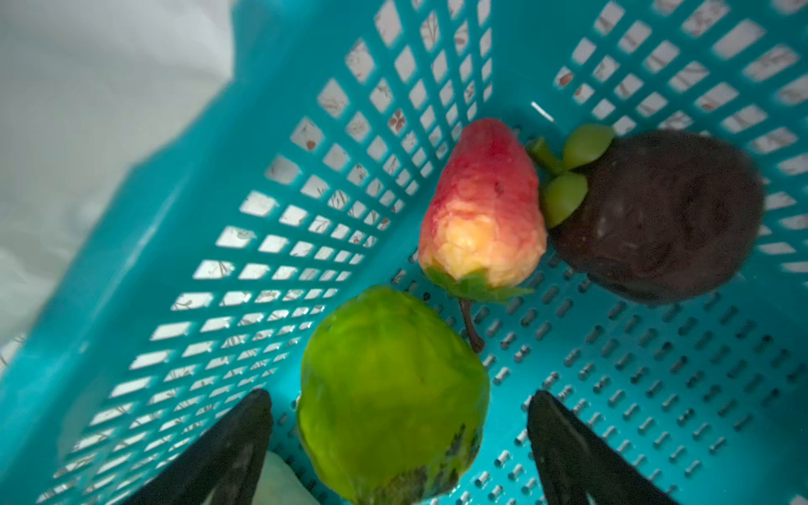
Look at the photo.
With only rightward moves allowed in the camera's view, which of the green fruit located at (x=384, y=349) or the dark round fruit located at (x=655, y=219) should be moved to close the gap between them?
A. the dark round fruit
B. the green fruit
B
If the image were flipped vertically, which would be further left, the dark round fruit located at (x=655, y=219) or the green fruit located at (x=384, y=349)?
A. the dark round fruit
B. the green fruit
B
